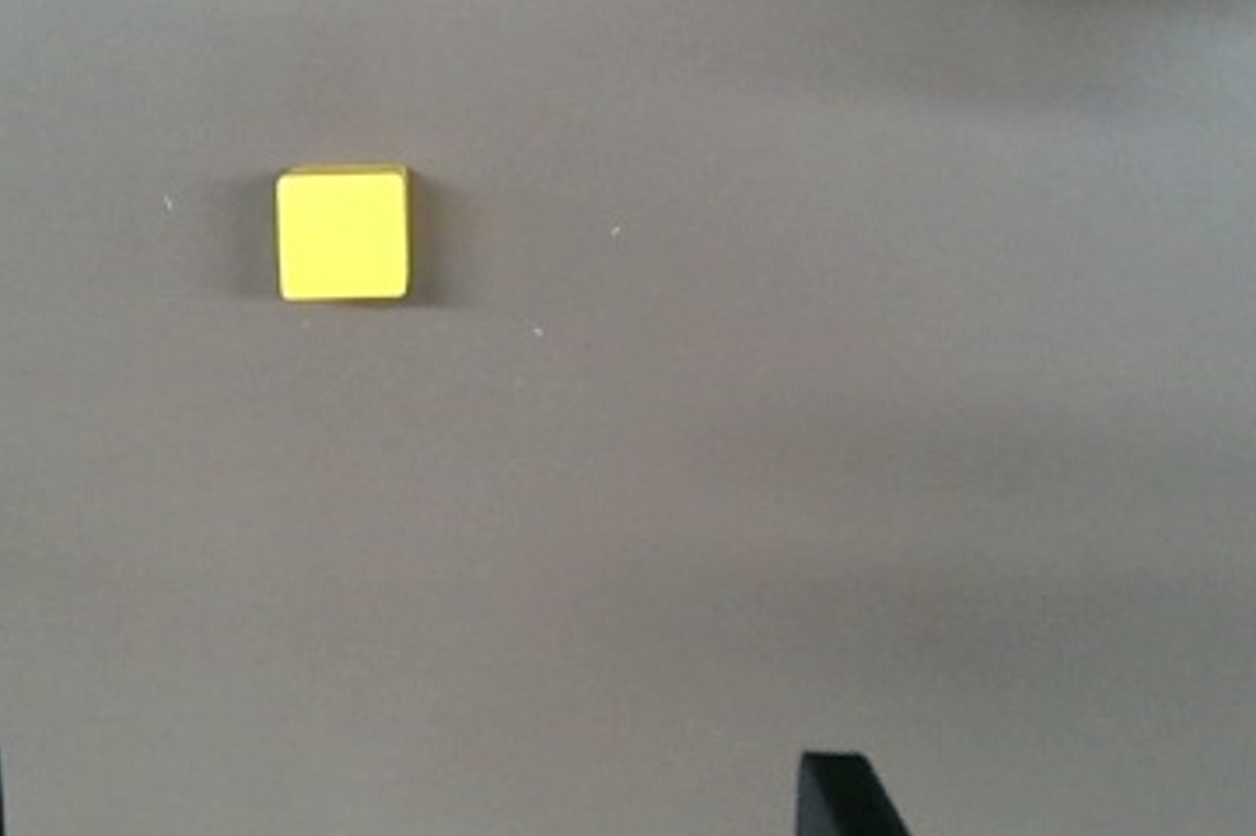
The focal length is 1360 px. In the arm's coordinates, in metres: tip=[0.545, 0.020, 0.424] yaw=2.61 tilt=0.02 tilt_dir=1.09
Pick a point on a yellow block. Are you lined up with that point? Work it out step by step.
Yellow block: pixel (341, 215)
Where the gripper would land: (466, 291)
Offset right in the picture ≈ -0.048 m
Offset up in the picture ≈ 0.038 m
Picture right, in the arm's axes = (cos(yaw), sin(yaw)) = (cos(2.61), sin(2.61)) = (-0.862, 0.507)
Picture up, in the arm's axes = (-sin(yaw), cos(yaw)) = (-0.507, -0.862)
Move = offset right * picture right + offset up * picture up = -0.048 * (-0.862, 0.507) + 0.038 * (-0.507, -0.862) = (0.022, -0.057) m
Target = tip + move = (0.545, 0.020) + (0.022, -0.057) = (0.567, -0.037) m
Length of the move = sqrt(0.022^2 + (-0.057)^2) = 0.061 m
Lined up (within 0.02 m)? 0.061 >= 0.02, so no
